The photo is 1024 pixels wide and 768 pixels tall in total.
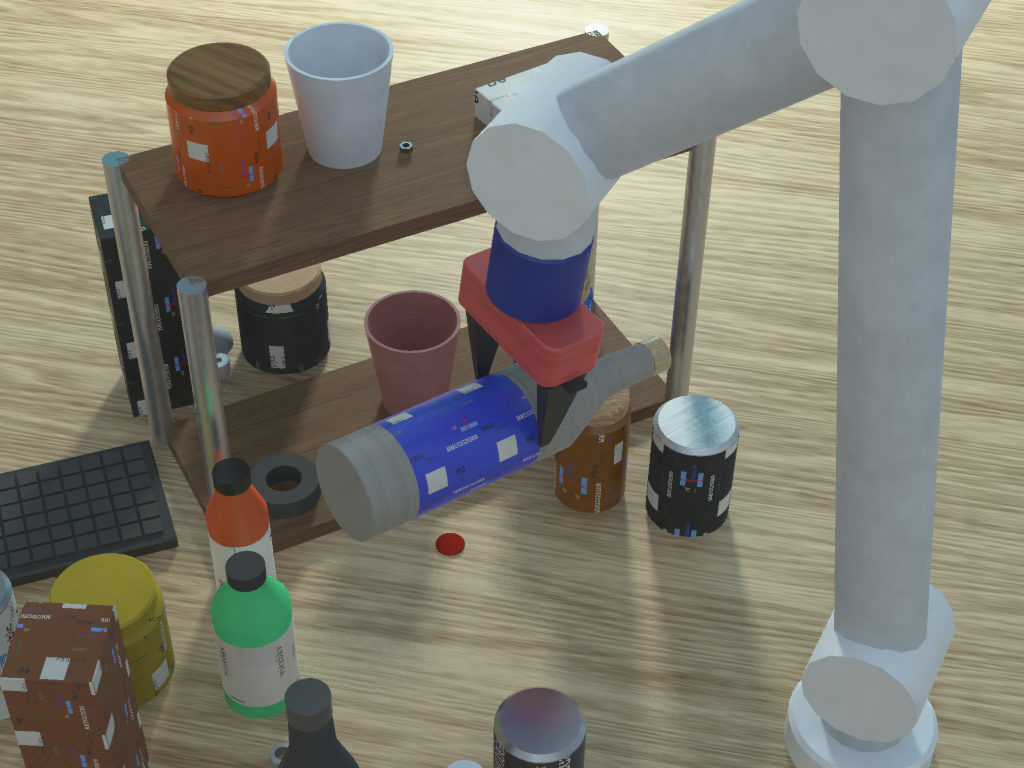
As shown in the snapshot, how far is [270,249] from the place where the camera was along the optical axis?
130.7cm

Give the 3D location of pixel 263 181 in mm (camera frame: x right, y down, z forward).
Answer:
(-195, -159, 1352)

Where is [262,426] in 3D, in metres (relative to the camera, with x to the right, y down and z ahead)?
(-0.231, 0.039, 1.596)

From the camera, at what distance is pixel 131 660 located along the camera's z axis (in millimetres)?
1334

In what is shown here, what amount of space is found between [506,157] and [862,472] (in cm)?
31.2

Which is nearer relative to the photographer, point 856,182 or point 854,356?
point 856,182

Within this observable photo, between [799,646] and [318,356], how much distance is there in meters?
0.546

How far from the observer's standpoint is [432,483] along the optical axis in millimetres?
1240

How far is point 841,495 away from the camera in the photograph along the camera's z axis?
3.838 ft

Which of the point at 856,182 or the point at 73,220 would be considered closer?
the point at 856,182

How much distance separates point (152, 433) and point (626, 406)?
0.447 metres

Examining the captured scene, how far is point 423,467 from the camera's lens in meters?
1.235

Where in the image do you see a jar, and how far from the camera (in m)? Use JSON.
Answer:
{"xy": [285, 321], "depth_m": 1.618}

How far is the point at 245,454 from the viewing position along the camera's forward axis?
1.569 metres

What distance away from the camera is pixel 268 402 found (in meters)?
1.620

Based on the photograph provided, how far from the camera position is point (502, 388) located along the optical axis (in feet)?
4.220

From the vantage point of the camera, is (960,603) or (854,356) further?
(960,603)

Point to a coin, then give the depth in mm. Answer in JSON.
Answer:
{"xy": [450, 544], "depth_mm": 1509}

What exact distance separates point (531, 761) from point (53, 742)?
336 millimetres
